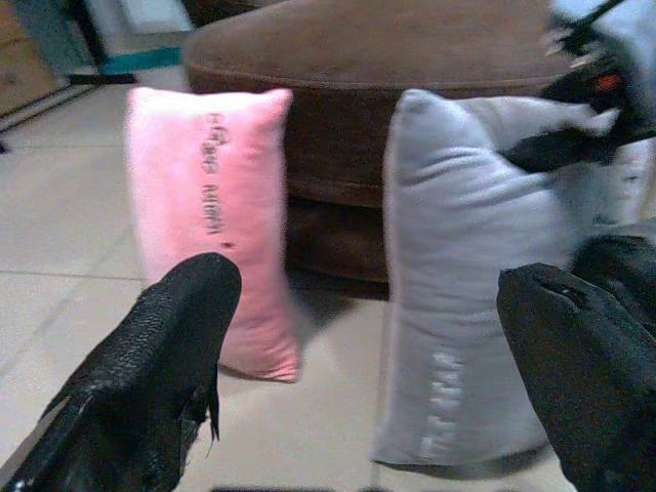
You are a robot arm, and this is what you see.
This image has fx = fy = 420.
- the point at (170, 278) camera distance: 3 inches
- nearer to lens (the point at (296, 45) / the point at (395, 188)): the point at (395, 188)
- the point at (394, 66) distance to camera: 17 inches
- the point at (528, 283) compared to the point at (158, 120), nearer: the point at (528, 283)
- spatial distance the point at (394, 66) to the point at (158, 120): 11 inches
